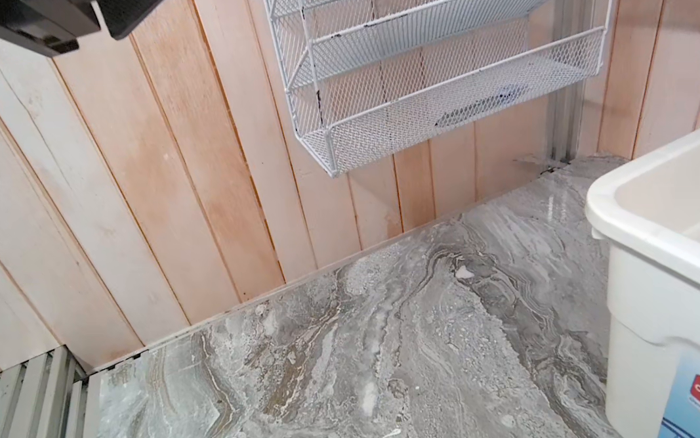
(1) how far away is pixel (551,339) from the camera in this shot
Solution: 14.9 inches
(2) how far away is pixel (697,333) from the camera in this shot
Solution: 7.9 inches
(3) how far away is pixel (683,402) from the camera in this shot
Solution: 8.8 inches
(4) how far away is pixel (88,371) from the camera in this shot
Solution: 21.2 inches
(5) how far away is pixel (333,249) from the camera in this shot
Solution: 24.4 inches
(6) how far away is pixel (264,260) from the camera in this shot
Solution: 23.1 inches
